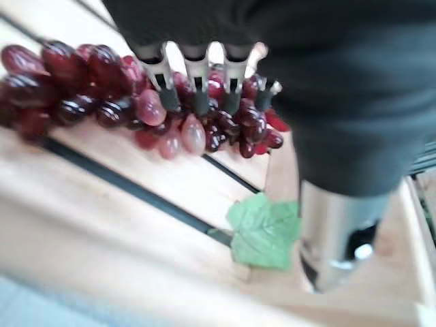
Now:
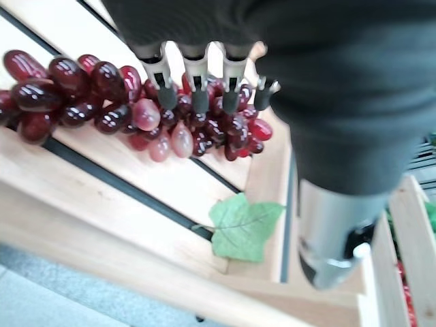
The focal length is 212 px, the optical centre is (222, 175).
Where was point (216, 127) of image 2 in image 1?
[230, 118]
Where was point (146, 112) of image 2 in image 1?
[152, 105]
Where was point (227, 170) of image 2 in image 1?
[244, 168]
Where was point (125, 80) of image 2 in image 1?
[128, 69]
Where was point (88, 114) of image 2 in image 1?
[88, 107]
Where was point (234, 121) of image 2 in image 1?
[251, 110]
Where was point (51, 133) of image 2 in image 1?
[49, 131]
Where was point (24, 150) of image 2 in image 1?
[22, 151]
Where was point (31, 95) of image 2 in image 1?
[24, 87]
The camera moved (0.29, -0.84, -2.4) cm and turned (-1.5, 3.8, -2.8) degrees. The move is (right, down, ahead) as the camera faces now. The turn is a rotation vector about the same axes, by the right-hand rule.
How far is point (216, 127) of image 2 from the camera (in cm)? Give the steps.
Match in image 1: (230, 118)
Lens distortion: small
Corrected for the turn = (230, 118) rotated by (1.5, -3.8, 2.8) degrees = (219, 112)
Disparity in y = 112 - 127 = -15 px
Pixels from centre = 112 - 175 = -63 px
Depth = (focal length · move down - pixels from centre · move ahead) / disparity = (212 · (-0.84) - (-63) · (-2.4)) / (-15) = (-178.08 - 151.2) / (-15) = -329.28 / (-15) = 22.0 cm
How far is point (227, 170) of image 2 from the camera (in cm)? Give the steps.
Match in image 1: (244, 168)
Lens distortion: small
Corrected for the turn = (244, 168) rotated by (1.5, -3.8, 2.8) degrees = (230, 163)
Disparity in y = 163 - 170 = -7 px, too small to triangulate
Estimated depth ≈ 29.9 cm
